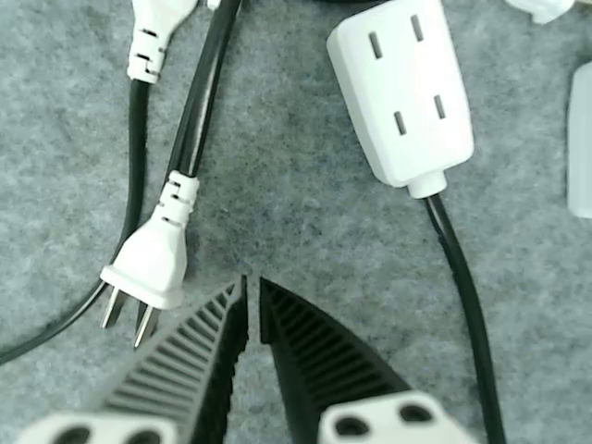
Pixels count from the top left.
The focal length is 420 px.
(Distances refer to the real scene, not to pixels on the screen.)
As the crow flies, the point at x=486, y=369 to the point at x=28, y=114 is 14.7 cm.
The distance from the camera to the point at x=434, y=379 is 12.4 cm.
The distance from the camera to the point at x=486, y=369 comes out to 12.3 cm.
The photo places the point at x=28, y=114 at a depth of 11.4 cm.
